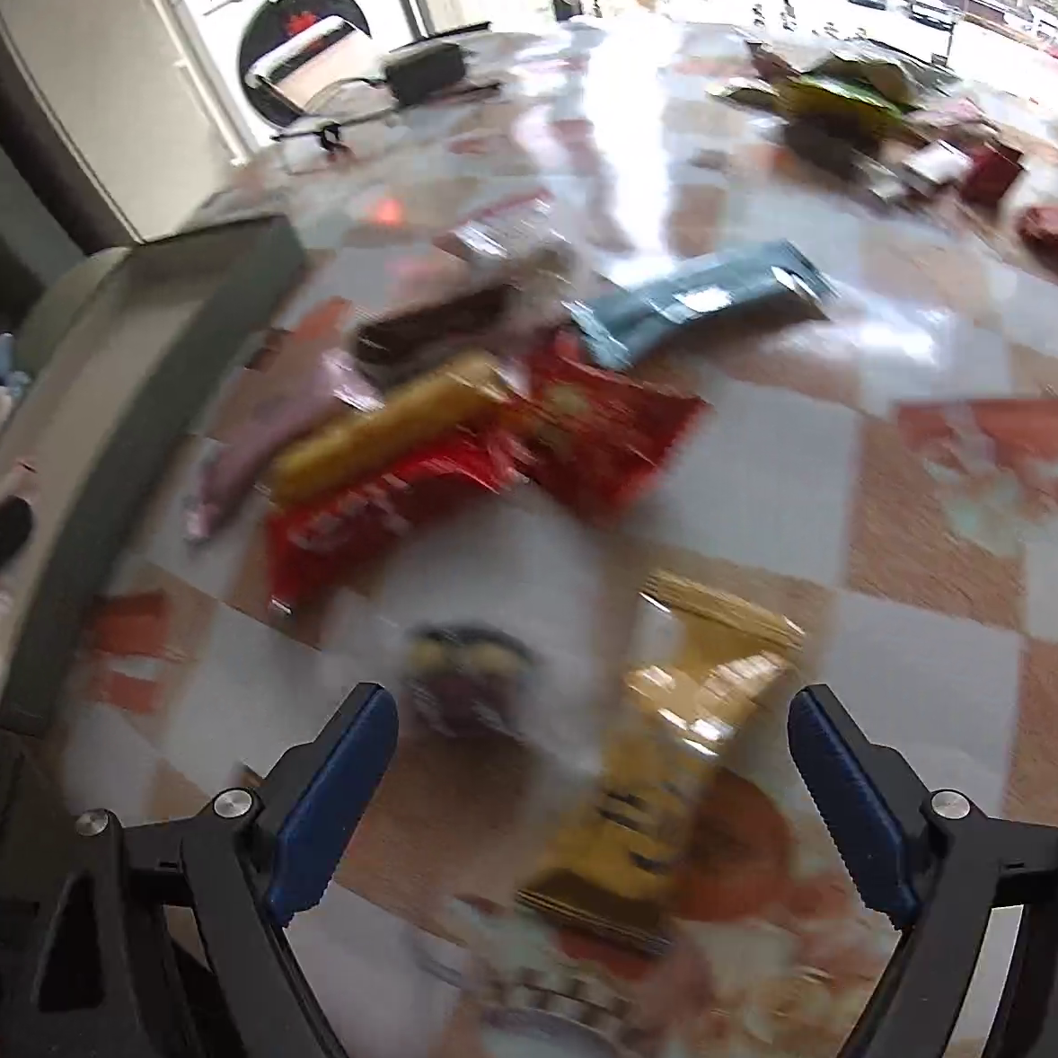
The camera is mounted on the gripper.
**How much distance separates the camera from the yellow bar located at <389, 437>?**
15.4cm

**Given the red packet located at <604, 428> and the blue bar located at <703, 298>, return the one closer to the camera.**
the red packet

**For the dark bar located at <434, 325> and the dark snack located at <465, 675>, whose distance to the camera is larger?**
the dark bar

**Which is at less depth: the gold snack packet located at <676, 752> or the red bar located at <371, 518>?**
the gold snack packet

